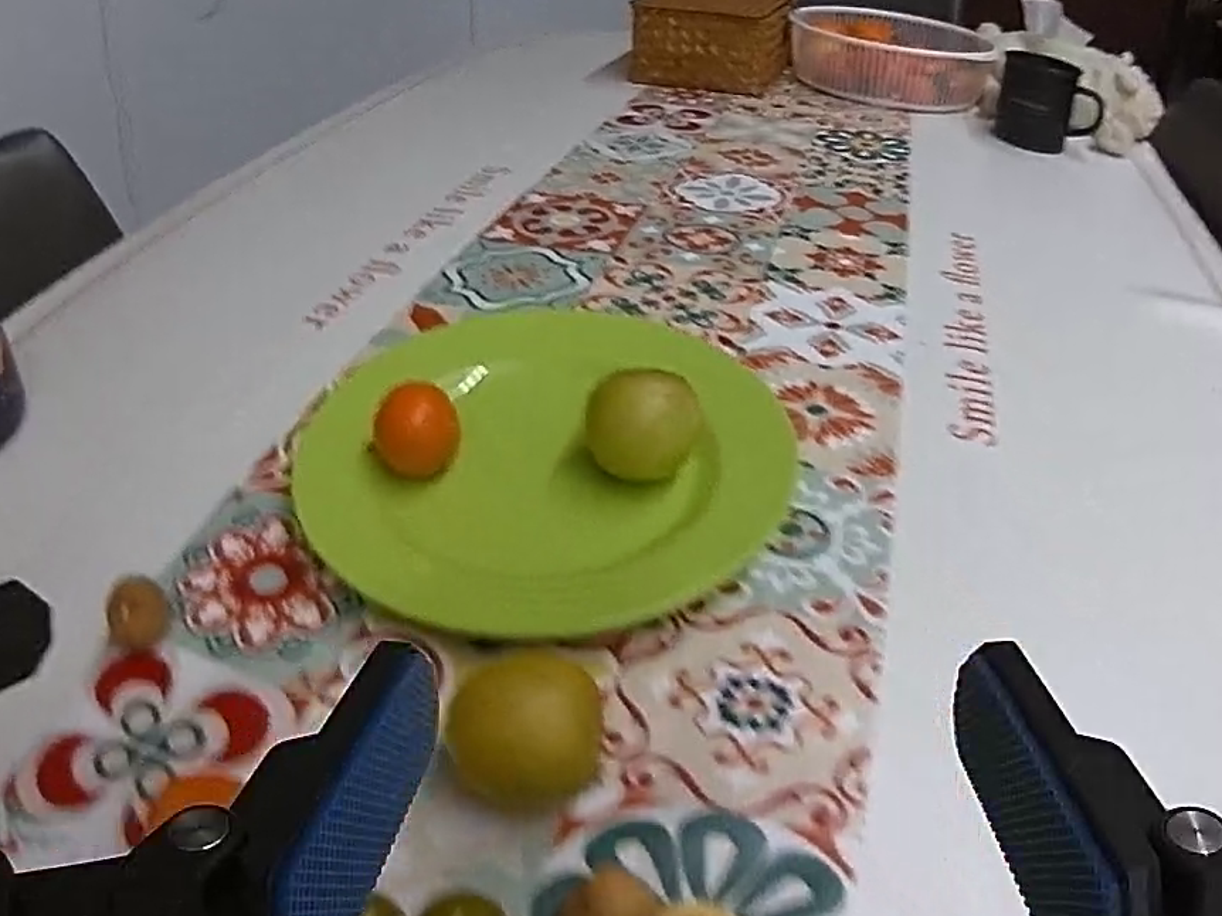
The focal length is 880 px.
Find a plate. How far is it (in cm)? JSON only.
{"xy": [522, 542], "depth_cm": 34.8}
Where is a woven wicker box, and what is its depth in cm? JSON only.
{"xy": [710, 37], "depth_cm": 89.9}
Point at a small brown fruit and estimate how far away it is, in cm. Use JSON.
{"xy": [608, 913], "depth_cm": 20.8}
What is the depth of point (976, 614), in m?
0.334
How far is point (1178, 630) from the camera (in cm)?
32.7
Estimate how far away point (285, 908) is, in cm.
6.6
